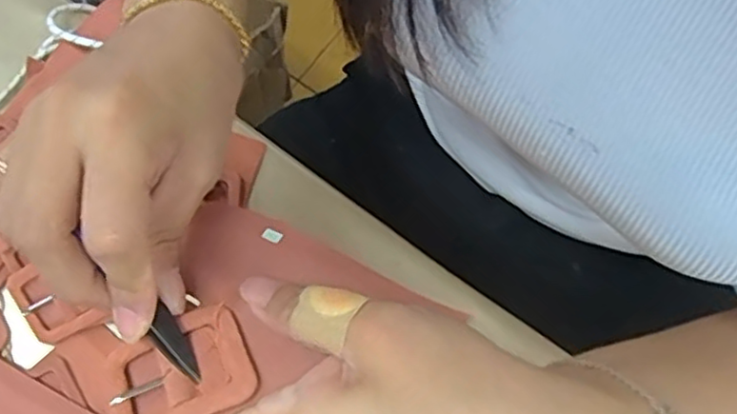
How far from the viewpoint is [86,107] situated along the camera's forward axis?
0.690 ft

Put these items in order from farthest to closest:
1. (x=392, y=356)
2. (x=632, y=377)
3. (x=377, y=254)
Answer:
(x=377, y=254), (x=632, y=377), (x=392, y=356)

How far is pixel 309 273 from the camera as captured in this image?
264 mm

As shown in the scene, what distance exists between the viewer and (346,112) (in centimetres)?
57.1

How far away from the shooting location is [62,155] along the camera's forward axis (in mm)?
209

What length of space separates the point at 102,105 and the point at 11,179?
4.5 cm

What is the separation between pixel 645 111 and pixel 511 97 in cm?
4.6

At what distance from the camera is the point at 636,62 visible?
9.44 inches

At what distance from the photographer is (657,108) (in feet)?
0.80

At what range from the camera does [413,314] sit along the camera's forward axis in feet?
0.72

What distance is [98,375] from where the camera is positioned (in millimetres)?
361

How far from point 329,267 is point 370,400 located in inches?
2.78

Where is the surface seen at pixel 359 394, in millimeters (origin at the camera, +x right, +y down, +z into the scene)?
(-4, 59, 209)

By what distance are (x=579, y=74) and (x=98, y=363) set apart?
0.934 feet

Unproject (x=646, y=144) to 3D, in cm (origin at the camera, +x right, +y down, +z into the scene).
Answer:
(9.2, -2.0, 25.1)

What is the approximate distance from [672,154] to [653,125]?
0.01m

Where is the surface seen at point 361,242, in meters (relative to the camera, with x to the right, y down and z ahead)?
(-0.007, 0.023, 0.424)

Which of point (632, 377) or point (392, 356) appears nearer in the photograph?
point (392, 356)

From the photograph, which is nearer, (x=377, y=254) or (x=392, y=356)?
(x=392, y=356)

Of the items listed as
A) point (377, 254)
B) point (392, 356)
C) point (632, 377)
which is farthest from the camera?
point (377, 254)

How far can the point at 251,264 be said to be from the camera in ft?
0.87
